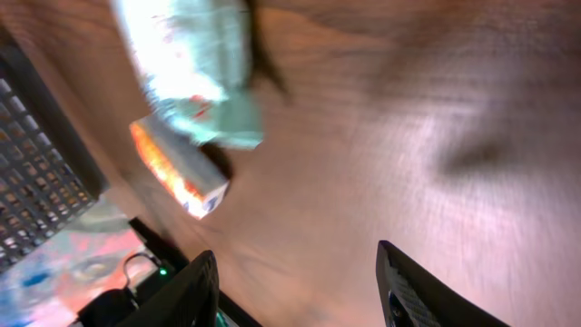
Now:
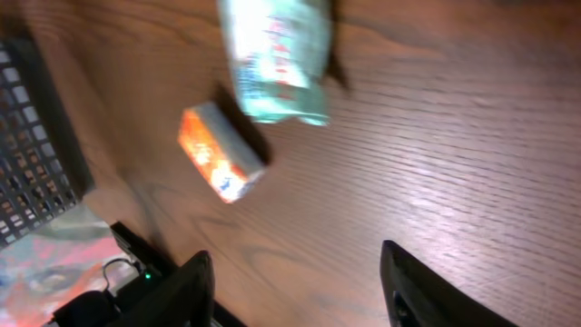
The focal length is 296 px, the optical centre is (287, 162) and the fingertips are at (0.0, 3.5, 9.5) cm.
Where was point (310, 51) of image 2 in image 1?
[219, 53]
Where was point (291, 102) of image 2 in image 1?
[211, 121]
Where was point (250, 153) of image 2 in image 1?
[208, 167]
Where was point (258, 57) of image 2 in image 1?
[159, 69]
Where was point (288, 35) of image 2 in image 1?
[181, 37]
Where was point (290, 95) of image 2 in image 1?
[209, 113]
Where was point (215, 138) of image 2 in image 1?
[165, 154]
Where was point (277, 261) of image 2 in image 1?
[264, 267]
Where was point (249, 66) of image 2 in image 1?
[153, 82]
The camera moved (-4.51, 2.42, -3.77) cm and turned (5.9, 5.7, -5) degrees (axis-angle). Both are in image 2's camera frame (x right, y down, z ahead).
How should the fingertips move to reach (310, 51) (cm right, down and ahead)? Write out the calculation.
Same point in image 1: (219, 53)
Lens distortion: small
Without the rotation = (219, 53) rotated by (-5.9, -5.7, 5) degrees = (199, 77)
Disparity in x = 199 − 310 = -111 px
Pixels from centre = 199 − 287 = -88 px
Depth = (focal length × move right − pixels from centre × move ahead) ÷ disparity = (296 × (-4.51) − (-88) × (-3.77)) ÷ (-111) = (-1334.96 − 331.76) ÷ (-111) = -1666.72 ÷ (-111) = 15.0 cm
Right of the camera = (x − centre x) × depth ÷ focal length = (310 − 287) × 15.0 ÷ 296 = 1.2 cm
Down from the camera = (y − centre y) × depth ÷ focal length = (51 − 162) × 15.0 ÷ 296 = -5.6 cm
From the fingertips = (right, down, depth) − fingertips = (1.2, -5.6, 15.0) − (0.0, 3.5, 9.5) = (1.2, -9.1, 5.5) cm
Would closing now pinch that exact spot? no
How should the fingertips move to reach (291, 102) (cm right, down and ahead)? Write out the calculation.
Same point in image 1: (211, 121)
Lens distortion: small
Without the rotation = (211, 121) rotated by (-5.9, -5.7, 5) degrees = (182, 143)
Disparity in x = 182 − 291 = -109 px
Pixels from centre = 182 − 287 = -105 px
Depth = (focal length × move right − pixels from centre × move ahead) ÷ disparity = (296 × (-4.51) − (-105) × (-3.77)) ÷ (-109) = (-1334.96 − 395.85) ÷ (-109) = -1730.81 ÷ (-109) = 15.9 cm
Right of the camera = (x − centre x) × depth ÷ focal length = (291 − 287) × 15.9 ÷ 296 = 0.2 cm
Down from the camera = (y − centre y) × depth ÷ focal length = (102 − 162) × 15.9 ÷ 296 = -3.2 cm
From the fingertips = (right, down, depth) − fingertips = (0.2, -3.2, 15.9) − (0.0, 3.5, 9.5) = (0.2, -6.7, 6.4) cm
Would closing now pinch that exact spot? no
